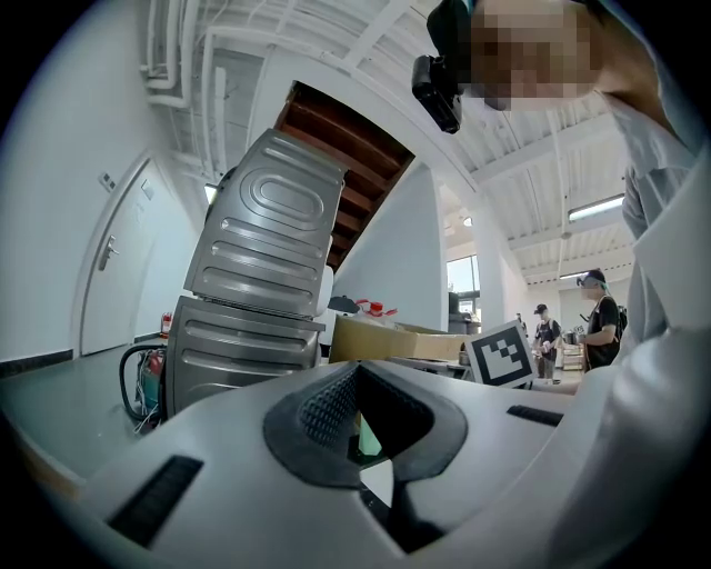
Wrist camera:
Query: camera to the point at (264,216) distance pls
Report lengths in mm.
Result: 566 millimetres
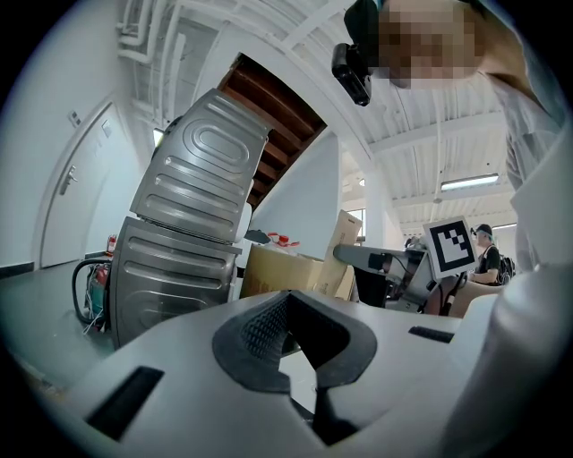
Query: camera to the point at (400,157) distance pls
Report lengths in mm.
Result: 1716 millimetres
